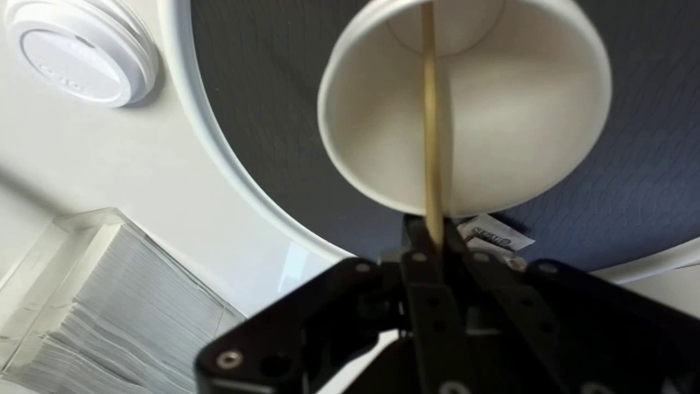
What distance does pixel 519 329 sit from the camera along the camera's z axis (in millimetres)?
88

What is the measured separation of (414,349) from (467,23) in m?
0.162

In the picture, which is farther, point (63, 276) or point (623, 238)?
point (63, 276)

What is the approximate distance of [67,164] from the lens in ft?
1.277

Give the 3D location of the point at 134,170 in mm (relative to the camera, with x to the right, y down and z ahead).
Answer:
(-208, -27, 382)

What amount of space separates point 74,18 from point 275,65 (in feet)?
0.405

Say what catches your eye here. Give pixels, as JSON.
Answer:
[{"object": "chopsticks", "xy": [431, 109]}]

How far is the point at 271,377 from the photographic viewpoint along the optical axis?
0.287 ft

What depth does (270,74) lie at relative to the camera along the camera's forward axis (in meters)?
0.261

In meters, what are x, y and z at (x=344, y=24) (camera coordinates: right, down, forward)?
(-0.005, -0.100, 0.230)

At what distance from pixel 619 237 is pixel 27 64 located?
0.474 m

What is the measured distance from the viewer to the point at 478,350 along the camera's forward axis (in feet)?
0.292

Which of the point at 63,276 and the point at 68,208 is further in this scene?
the point at 68,208

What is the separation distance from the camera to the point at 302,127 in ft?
0.957

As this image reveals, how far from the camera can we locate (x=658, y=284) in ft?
1.337

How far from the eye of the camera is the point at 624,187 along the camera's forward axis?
0.302 meters

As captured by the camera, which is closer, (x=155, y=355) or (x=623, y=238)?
(x=623, y=238)

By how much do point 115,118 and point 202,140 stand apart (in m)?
0.095
